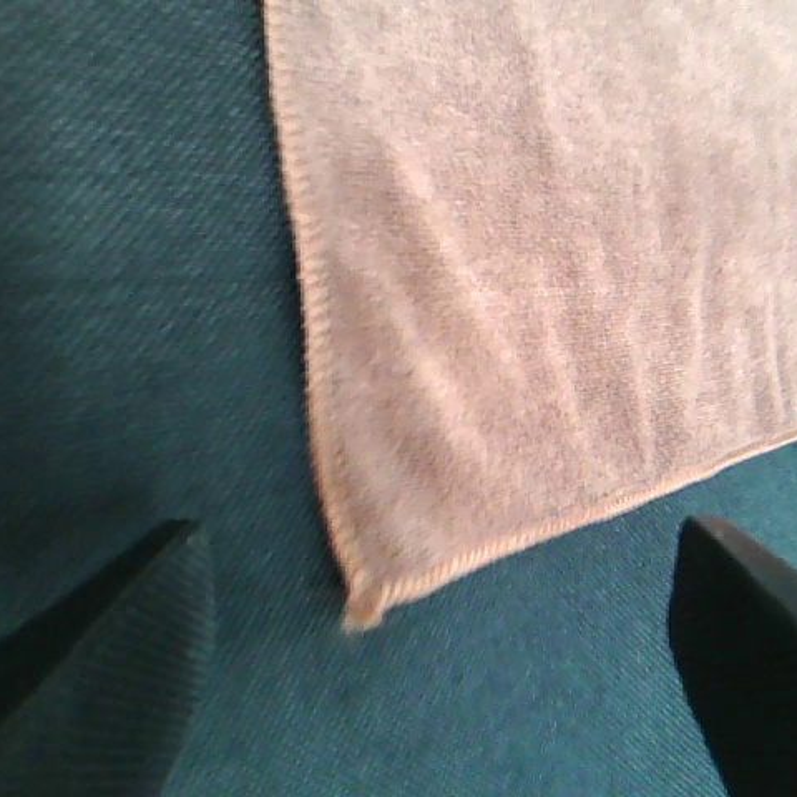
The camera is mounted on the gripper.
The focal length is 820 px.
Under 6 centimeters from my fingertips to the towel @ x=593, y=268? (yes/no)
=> No.
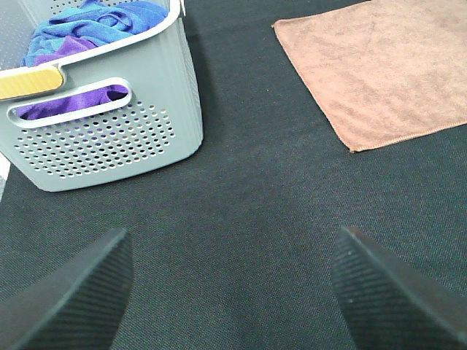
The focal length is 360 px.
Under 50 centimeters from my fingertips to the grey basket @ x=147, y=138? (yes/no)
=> Yes.
